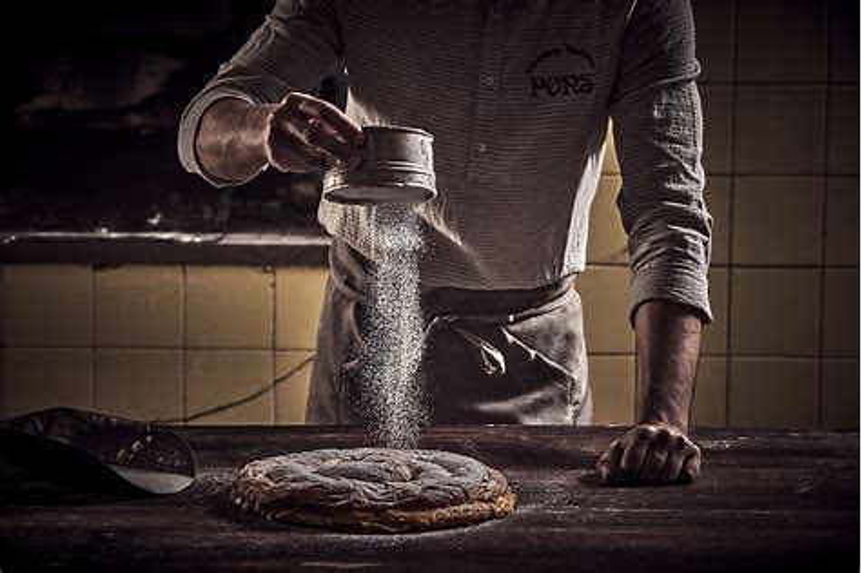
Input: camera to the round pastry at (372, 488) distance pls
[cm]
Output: 162
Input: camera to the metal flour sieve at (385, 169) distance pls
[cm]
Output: 169
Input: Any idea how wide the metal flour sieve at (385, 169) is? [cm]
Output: 12
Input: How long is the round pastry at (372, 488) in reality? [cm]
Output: 27
